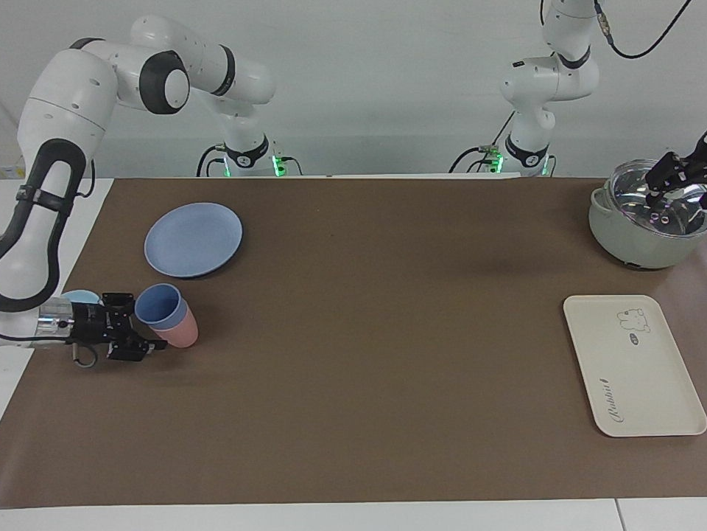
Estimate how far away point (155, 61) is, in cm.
78.7
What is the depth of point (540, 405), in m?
0.890
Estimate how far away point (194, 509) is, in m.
0.773
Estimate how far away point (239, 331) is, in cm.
96.9
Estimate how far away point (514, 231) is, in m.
1.148
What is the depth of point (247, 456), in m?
0.824
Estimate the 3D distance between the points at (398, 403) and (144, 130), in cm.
159.4
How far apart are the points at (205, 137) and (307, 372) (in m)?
1.331
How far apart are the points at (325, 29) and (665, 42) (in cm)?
120.7
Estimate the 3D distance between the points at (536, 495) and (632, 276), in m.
0.568
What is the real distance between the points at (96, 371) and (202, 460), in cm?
30.0
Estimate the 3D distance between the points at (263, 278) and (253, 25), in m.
0.955
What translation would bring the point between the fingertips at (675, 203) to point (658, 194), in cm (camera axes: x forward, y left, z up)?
-3.3, 4.9, 1.1
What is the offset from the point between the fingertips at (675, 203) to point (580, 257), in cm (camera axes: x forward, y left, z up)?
35.3, 0.8, -8.3
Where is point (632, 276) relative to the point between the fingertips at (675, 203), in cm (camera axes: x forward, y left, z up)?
32.6, -10.3, -12.7
